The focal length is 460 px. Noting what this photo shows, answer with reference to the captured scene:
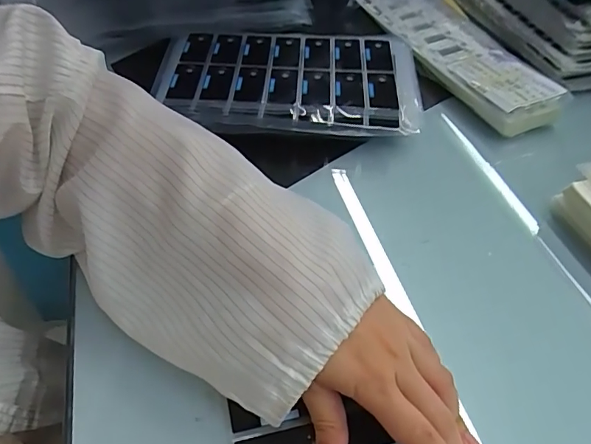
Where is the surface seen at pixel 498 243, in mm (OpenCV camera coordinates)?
(239, 26, 546)

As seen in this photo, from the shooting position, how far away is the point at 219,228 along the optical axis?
260 millimetres

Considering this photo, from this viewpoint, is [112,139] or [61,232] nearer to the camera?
[112,139]

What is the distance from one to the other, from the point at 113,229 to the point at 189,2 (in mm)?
365

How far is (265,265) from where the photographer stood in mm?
251

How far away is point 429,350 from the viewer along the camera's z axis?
27.7 cm

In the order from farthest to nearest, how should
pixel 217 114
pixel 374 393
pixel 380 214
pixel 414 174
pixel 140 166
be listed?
pixel 380 214
pixel 414 174
pixel 217 114
pixel 140 166
pixel 374 393

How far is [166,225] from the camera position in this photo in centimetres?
27.3

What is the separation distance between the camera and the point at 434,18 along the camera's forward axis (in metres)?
0.560

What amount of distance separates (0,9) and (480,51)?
1.452 feet

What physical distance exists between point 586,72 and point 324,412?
455 mm

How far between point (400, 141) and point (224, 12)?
10.99 inches

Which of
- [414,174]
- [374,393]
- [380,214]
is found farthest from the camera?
[380,214]

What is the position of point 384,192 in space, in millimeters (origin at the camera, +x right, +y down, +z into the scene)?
(98, -32, 510)

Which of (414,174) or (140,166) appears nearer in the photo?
(140,166)

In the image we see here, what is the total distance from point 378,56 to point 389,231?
0.202 meters

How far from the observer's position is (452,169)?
469 millimetres

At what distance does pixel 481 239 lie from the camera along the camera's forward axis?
54.6 centimetres

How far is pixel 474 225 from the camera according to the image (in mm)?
532

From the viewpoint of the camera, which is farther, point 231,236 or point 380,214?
point 380,214

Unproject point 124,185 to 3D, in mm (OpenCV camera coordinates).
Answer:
(-103, -22, 275)

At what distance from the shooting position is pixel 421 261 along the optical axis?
590 millimetres

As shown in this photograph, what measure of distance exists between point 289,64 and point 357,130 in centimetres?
11.1
